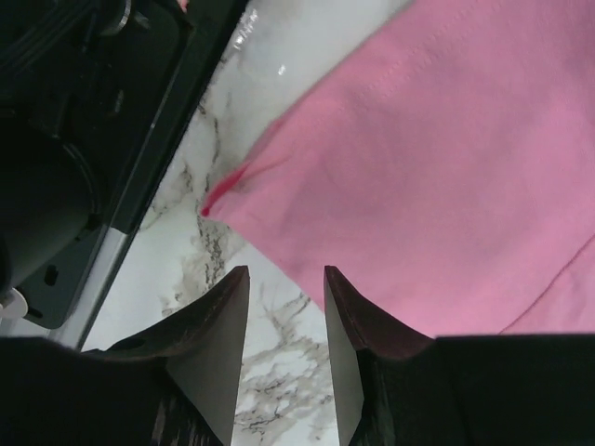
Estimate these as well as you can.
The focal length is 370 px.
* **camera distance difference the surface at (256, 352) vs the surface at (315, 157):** 63 mm.
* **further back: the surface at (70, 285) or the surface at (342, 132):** The surface at (70, 285).
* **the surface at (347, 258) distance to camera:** 188 mm.
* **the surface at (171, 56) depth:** 146 mm.
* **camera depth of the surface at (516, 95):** 145 mm.
